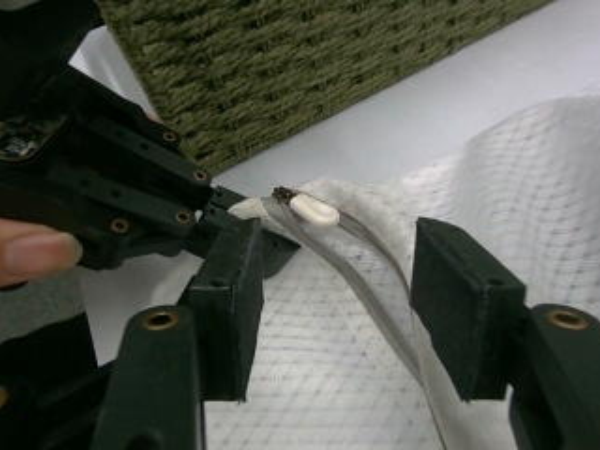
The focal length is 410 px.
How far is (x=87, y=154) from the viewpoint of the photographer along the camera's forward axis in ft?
0.502

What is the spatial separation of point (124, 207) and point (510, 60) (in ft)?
0.799

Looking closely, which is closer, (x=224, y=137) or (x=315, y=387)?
(x=315, y=387)

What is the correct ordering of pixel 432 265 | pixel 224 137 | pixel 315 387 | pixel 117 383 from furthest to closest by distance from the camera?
pixel 224 137, pixel 315 387, pixel 432 265, pixel 117 383

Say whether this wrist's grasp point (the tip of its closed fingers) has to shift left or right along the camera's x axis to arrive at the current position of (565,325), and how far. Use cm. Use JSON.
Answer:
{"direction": "right", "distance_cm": 3.1}

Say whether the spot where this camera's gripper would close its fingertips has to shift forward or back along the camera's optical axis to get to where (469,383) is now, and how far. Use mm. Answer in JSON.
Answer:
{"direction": "back", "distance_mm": 40}

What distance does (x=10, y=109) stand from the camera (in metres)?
0.112

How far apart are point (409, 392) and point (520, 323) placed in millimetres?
95

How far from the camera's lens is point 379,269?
0.167m

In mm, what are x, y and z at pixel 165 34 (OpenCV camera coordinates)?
(-58, -83, 178)

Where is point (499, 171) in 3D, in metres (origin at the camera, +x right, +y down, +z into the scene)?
(0.091, -0.024, 0.184)

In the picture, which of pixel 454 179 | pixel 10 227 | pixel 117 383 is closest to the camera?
pixel 117 383

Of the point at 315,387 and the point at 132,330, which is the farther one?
the point at 315,387

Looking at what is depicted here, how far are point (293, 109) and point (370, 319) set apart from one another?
128 mm

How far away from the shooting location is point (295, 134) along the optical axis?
24.9 centimetres

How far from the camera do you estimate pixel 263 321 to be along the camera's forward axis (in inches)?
7.04

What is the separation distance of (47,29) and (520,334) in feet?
0.434

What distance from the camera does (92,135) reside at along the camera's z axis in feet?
0.487

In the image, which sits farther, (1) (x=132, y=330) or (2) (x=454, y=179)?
(2) (x=454, y=179)

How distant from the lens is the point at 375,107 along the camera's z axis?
0.250 meters

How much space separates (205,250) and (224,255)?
0.250 ft

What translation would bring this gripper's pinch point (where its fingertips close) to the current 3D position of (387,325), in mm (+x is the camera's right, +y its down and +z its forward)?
(25, 34, 52)

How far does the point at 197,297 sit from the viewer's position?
2.82 inches

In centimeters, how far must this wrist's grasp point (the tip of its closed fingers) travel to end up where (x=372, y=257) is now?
5.9

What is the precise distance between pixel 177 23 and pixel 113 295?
0.430 ft

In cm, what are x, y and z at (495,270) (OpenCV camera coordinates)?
(3.5, 0.8, 7.2)

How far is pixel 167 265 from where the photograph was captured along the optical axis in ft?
0.678
